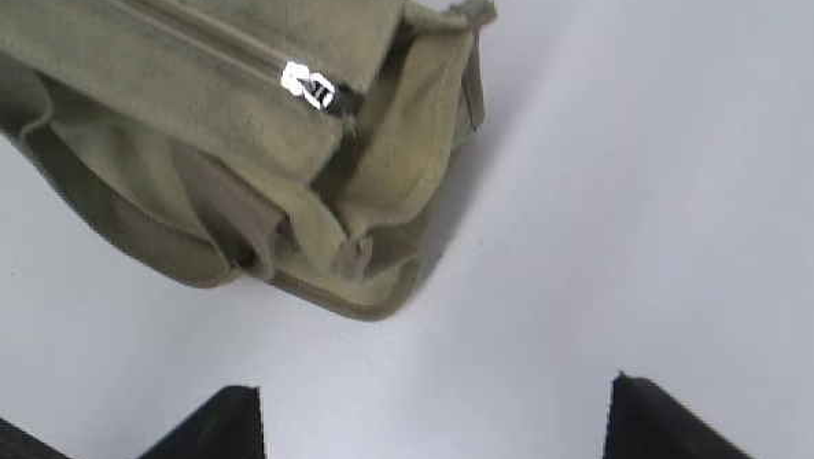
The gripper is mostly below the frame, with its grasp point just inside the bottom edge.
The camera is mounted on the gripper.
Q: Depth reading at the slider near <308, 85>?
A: It's 232 millimeters away.
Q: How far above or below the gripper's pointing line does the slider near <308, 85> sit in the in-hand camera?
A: 43 millimeters up.
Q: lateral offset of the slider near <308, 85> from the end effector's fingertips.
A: From here, 41 millimeters to the left.
